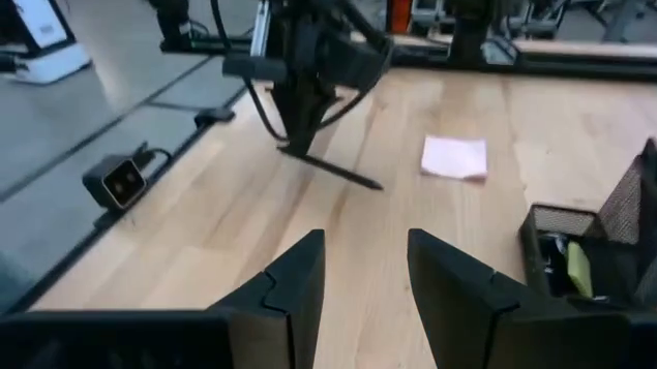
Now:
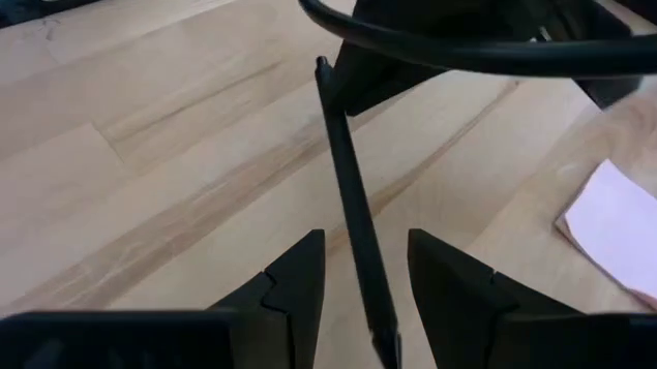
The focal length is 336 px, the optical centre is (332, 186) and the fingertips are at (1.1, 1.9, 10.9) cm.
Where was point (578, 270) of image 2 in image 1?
[440, 183]
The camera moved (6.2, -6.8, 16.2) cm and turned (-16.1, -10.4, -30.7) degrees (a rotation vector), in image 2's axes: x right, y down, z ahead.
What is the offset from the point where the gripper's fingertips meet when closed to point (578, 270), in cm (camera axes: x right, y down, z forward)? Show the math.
Same point in image 1: (440, 183)
Lens distortion: small
With the camera's turn undone = (440, 183) rotated by (16.1, 10.4, 30.7) degrees = (523, 166)
Shift in y = 166 - 270 = -104 px
Pixels from centre = 166 - 186 = -20 px
Depth = (focal length * move down - pixels from centre * move ahead) / shift = (336 * (-6.8) - (-20) * 16.2) / (-104) = (-2284.8 - (-324)) / (-104) = -1960.8 / (-104) = 18.9 cm
Right of the camera: about 14.1 cm
Down from the camera: about 4.8 cm
Offset = (right, down, depth) - fingertips = (14.1, 4.8, 18.9) - (1.1, 1.9, 10.9) = (13.0, 2.9, 8.0) cm
Would closing now pinch that exact spot? no
